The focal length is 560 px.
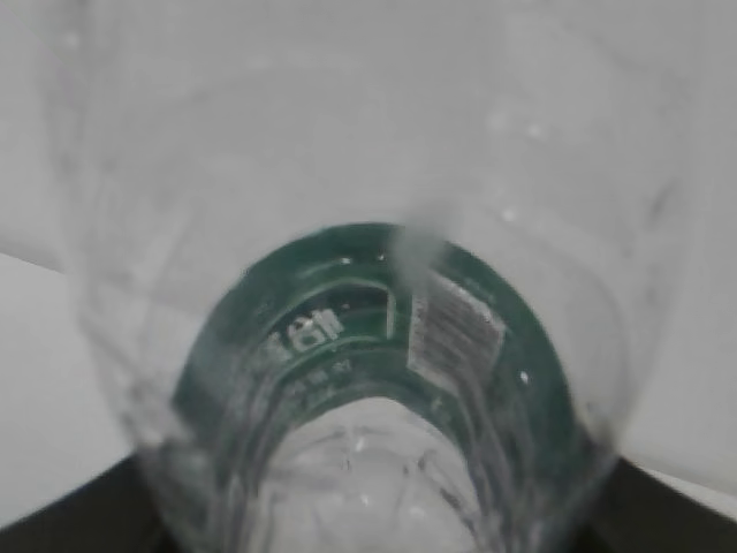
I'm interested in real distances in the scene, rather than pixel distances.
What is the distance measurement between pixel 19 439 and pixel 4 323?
114 millimetres

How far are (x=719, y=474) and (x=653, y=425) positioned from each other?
5.3 cm

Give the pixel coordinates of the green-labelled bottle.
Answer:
(369, 334)

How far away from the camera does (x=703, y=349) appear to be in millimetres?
394

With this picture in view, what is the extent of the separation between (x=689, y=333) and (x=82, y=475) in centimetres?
38.6

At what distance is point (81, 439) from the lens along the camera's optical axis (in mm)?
309

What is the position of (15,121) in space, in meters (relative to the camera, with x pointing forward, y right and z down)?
(0.443, -0.276, -0.104)

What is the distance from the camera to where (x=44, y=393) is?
333mm

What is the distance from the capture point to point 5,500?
0.265m

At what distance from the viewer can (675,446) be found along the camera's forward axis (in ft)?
1.355

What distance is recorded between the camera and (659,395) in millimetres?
411

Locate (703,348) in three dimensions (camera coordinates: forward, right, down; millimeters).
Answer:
(394, 229, 64)

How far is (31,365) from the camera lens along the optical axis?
35.0cm

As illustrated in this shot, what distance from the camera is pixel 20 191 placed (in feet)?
1.488
